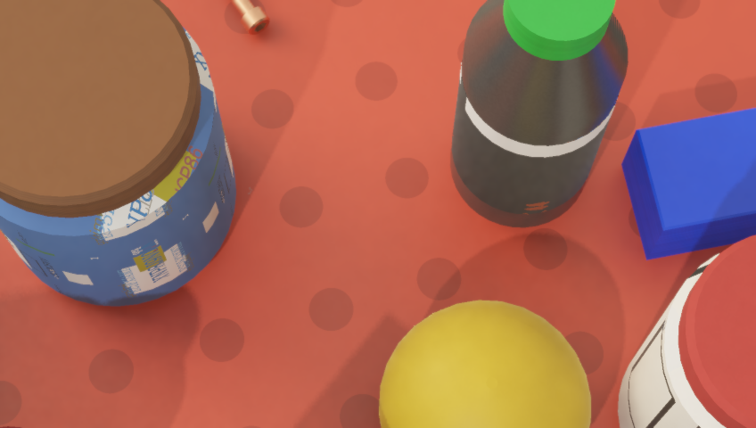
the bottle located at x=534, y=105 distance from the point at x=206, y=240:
12.7 centimetres
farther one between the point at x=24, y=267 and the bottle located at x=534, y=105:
the point at x=24, y=267
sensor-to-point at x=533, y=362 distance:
46.4 centimetres
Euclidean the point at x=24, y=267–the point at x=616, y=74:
21.8 centimetres
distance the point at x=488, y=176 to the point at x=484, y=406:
8.5 centimetres
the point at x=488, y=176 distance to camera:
50.7 centimetres
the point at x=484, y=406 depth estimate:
45.7 centimetres
